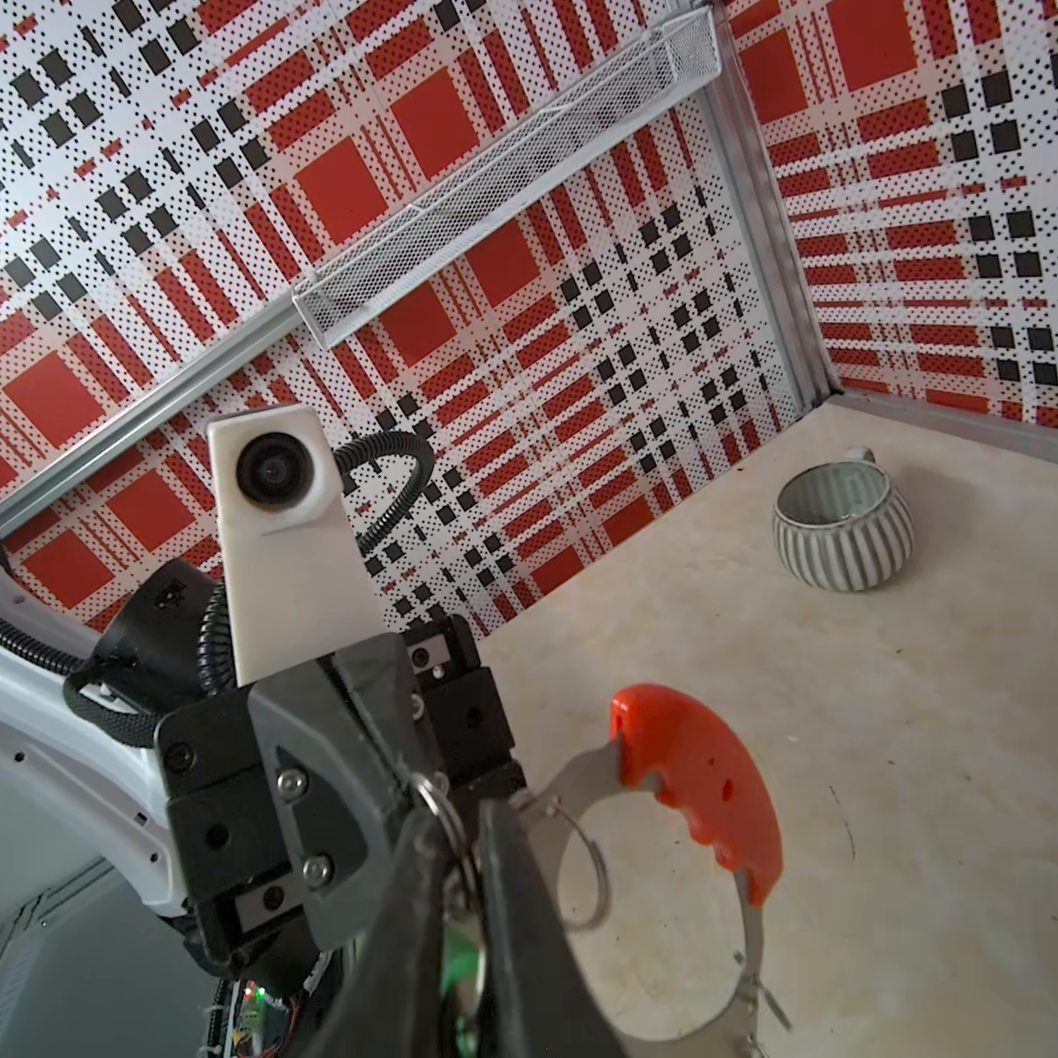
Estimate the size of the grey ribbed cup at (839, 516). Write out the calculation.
Physical span ≈ 11.0 cm
Edges: (822, 464), (863, 591)
Apparent span = √((863 - 822)² + (591 - 464)²) = 133 px
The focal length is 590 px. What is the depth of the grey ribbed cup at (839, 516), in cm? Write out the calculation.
Distance from the camera = focal length × physical span / apparent span = 590 × 11.0 / 133 = 48.8 cm
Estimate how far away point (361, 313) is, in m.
0.566
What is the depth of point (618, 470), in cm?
78.7
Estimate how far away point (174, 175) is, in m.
0.576
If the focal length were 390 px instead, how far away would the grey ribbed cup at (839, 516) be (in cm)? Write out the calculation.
Distance from the camera = focal length × physical span / apparent span = 390 × 11.0 / 133 = 32.3 cm
